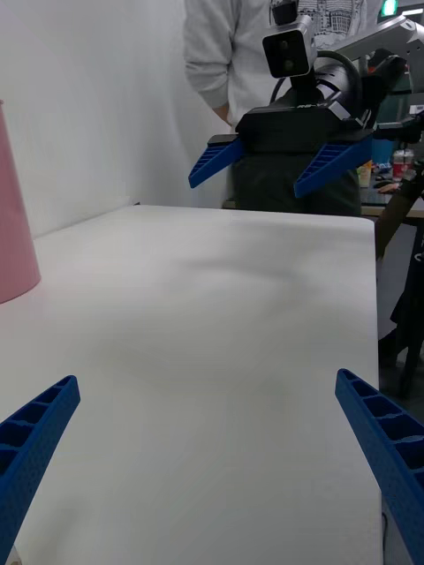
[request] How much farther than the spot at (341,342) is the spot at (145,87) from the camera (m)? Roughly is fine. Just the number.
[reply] 0.60
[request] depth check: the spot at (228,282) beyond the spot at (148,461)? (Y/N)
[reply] Y
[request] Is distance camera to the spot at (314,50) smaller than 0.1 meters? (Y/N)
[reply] N
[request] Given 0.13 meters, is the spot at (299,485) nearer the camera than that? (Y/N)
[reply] N
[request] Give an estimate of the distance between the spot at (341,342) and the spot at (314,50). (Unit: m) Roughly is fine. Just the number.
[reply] 0.29
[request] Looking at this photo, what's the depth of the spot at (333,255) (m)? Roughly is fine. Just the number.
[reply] 0.52
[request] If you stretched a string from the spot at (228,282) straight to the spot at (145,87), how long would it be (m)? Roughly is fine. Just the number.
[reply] 0.73
